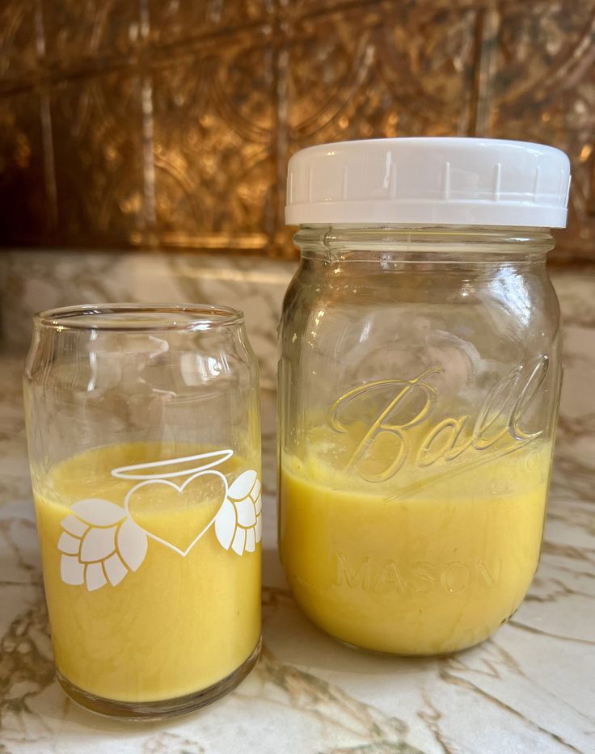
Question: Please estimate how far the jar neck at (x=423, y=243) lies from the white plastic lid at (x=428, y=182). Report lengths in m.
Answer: 0.027 m

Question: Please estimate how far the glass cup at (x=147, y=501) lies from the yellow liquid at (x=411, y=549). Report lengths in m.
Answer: 0.091 m

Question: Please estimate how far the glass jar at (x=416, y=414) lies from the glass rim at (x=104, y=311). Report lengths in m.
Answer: 0.115 m

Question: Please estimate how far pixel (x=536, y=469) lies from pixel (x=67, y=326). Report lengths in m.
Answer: 0.167 m

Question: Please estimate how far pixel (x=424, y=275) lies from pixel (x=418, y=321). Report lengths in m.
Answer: 0.016 m

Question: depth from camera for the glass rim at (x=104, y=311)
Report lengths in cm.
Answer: 33.2 cm

